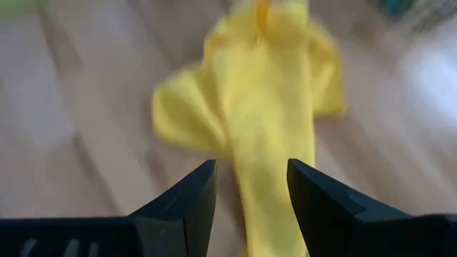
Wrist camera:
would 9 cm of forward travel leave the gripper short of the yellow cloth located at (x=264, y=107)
yes
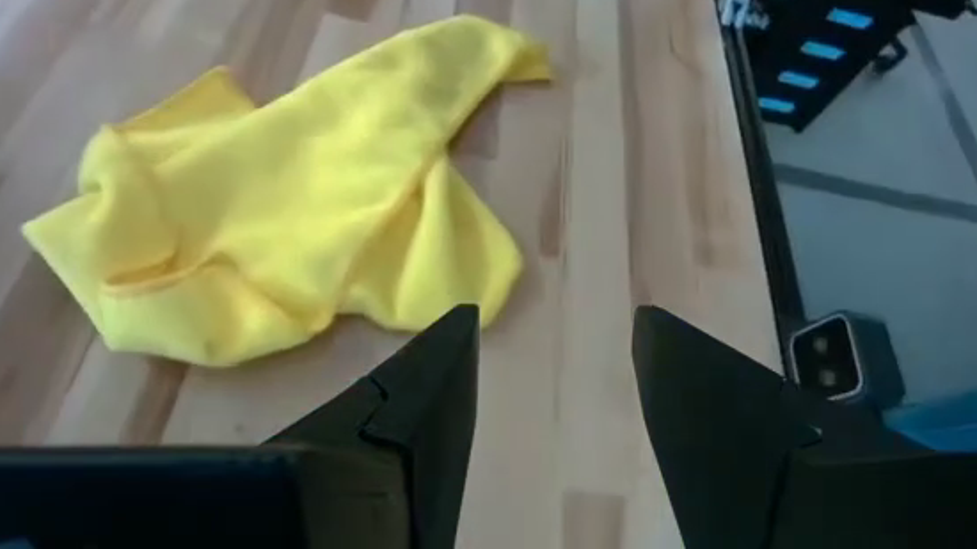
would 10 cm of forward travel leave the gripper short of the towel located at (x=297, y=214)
yes
